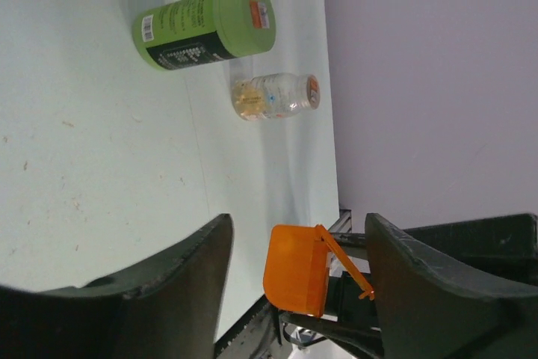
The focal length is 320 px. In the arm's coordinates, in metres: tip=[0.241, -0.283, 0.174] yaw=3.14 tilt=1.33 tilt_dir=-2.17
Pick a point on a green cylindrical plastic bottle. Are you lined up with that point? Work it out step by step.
Green cylindrical plastic bottle: pixel (193, 33)
Where the gripper would land if it went straight down: (74, 214)
Offset right in the image ≈ 0.040 m
Offset up in the image ≈ 0.132 m
Image right, in the arm's axes = (cos(yaw), sin(yaw)) = (cos(3.14), sin(3.14)) = (-1.000, 0.002)
Image up, in the arm's axes = (-sin(yaw), cos(yaw)) = (-0.002, -1.000)
Move = offset right * image right + offset up * image up = 0.040 * (-1.000, 0.002) + 0.132 * (-0.002, -1.000) = (-0.040, -0.132) m
Goal = tip + move = (0.241, -0.283) + (-0.040, -0.132) = (0.201, -0.415) m
Length of the move = sqrt((-0.040)^2 + (-0.132)^2) = 0.138 m
Lined up (within 0.02 m)? 0.138 >= 0.02, so no
